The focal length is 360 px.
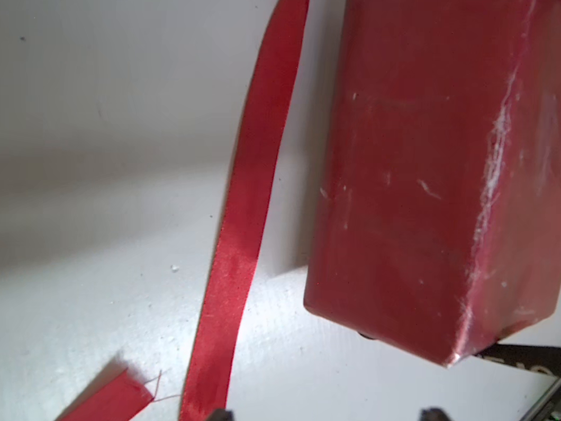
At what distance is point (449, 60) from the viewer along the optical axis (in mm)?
124

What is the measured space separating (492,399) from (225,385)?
0.965 feet

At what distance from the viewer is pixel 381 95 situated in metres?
0.141

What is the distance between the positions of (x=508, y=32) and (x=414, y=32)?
3.4 cm

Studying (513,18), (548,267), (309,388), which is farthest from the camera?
(309,388)

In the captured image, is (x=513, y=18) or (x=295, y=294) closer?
(x=513, y=18)

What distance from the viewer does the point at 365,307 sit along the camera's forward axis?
14.2 centimetres

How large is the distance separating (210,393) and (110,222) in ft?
0.279

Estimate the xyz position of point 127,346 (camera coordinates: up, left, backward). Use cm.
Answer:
(-5.0, 5.9, -14.8)

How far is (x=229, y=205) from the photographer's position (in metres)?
0.158

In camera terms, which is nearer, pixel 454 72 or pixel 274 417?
pixel 454 72

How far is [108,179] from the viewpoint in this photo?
0.136 metres

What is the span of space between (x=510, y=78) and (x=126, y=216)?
144mm

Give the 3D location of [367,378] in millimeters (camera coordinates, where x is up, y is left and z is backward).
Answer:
(-103, -58, -220)

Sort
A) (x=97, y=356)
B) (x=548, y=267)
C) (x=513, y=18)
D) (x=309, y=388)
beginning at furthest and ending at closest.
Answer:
(x=309, y=388), (x=548, y=267), (x=97, y=356), (x=513, y=18)

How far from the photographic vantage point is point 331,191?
0.506 feet

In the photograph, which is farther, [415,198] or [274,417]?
[274,417]

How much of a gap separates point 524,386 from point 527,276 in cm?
30.0

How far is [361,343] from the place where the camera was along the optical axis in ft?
0.701

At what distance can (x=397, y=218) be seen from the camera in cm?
13.4

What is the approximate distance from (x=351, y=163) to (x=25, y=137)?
11.1 centimetres

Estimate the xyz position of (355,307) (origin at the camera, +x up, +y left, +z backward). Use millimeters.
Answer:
(-39, -33, -145)

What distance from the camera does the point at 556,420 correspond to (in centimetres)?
39.6
